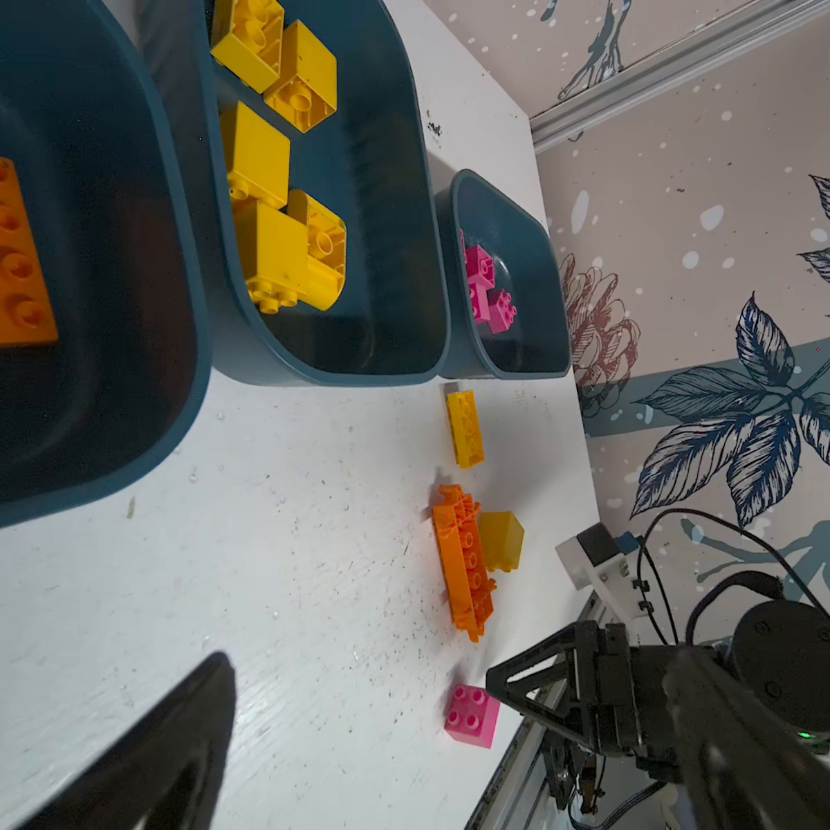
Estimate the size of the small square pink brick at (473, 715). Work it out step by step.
True span ≈ 3.7 cm
Edges: (448, 709), (496, 721)
Span in the image = sqrt((496 - 448)^2 + (721 - 709)^2) = 49 px
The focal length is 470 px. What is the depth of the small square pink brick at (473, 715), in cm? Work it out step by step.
Depth = focal length * true span / span in the image = 470 * 3.7 / 49 = 35.5 cm
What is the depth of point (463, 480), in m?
0.427
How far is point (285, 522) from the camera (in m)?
0.261
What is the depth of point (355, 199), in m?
0.340
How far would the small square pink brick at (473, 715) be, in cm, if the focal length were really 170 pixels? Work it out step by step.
Depth = focal length * true span / span in the image = 170 * 3.7 / 49 = 12.8 cm
